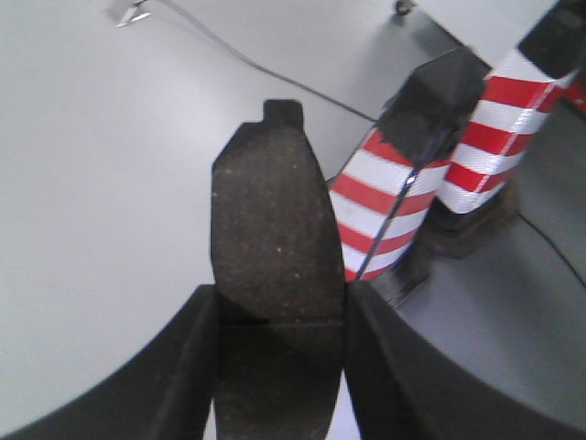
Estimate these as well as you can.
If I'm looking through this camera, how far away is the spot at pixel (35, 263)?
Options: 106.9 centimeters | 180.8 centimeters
106.9 centimeters
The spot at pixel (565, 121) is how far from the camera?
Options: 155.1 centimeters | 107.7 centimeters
155.1 centimeters
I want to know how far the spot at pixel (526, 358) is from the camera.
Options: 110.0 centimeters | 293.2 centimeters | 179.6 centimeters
110.0 centimeters
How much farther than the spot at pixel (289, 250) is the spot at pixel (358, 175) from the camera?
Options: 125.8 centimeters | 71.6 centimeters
71.6 centimeters
